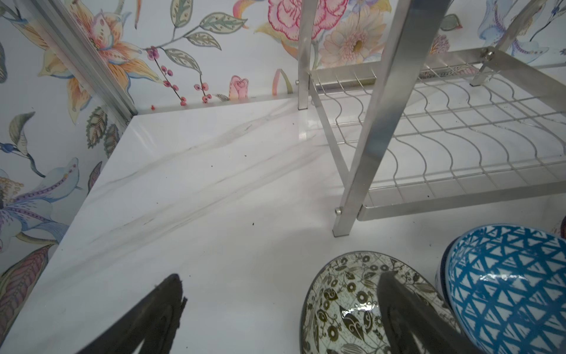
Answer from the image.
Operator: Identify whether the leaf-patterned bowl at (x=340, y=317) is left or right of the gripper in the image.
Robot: Right
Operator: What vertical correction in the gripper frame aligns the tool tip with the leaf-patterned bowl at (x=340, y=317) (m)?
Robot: 0.124 meters down
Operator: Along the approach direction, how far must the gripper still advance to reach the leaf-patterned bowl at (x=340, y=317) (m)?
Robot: 0.055 meters
